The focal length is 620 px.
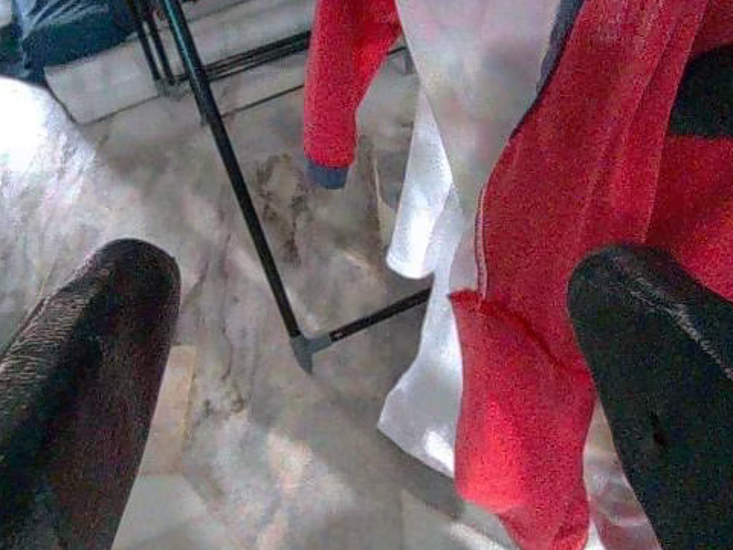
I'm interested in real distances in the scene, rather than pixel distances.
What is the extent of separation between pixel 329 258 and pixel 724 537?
2.978ft

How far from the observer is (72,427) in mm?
61

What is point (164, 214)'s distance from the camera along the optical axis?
1.059m

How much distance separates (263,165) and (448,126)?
0.758m

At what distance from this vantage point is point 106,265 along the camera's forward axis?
0.082 meters

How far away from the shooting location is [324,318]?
2.995ft

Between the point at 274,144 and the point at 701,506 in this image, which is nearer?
the point at 701,506

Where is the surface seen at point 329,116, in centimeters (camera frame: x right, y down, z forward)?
(-2.7, -11.4, 44.3)

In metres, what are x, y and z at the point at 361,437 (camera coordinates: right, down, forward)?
(-0.008, 0.207, 0.809)

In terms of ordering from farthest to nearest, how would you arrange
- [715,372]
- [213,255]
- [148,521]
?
[213,255] → [148,521] → [715,372]

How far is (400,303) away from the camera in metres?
0.883

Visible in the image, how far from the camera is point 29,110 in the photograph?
1259 mm

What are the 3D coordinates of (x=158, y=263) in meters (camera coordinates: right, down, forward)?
(-0.032, -0.002, 0.093)

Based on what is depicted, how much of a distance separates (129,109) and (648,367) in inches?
51.76

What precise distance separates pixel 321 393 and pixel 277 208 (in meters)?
0.343

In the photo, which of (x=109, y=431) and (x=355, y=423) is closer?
(x=109, y=431)

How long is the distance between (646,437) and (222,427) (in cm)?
80.3

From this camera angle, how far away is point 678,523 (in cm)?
7.6

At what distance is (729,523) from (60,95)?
4.257ft

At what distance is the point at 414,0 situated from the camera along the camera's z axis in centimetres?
33.1

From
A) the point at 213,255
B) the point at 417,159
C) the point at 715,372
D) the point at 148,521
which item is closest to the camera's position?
the point at 715,372

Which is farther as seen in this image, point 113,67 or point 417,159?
point 113,67

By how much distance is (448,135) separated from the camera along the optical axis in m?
0.387
